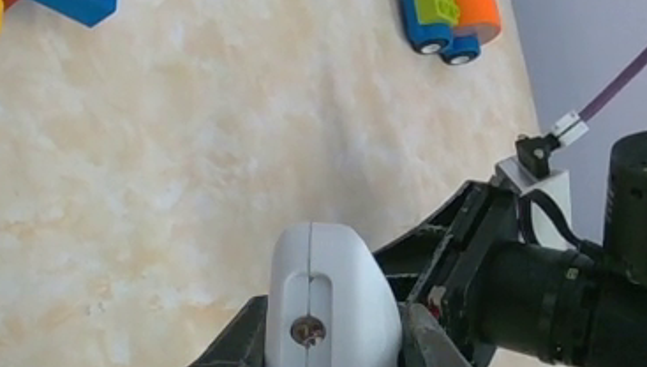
Query: Given 160 millimetres, is the spot at x=623, y=143 nearer the camera than that?
Result: no
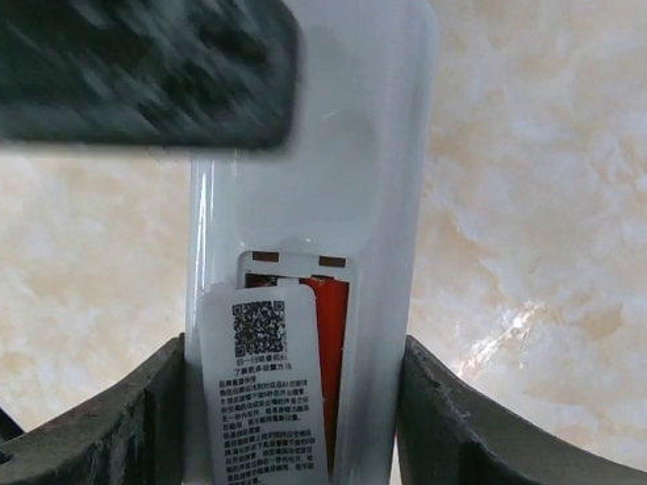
Query: Given 670 millimetres, is the spot at x=476, y=95 nearer the camera than that?
Result: yes
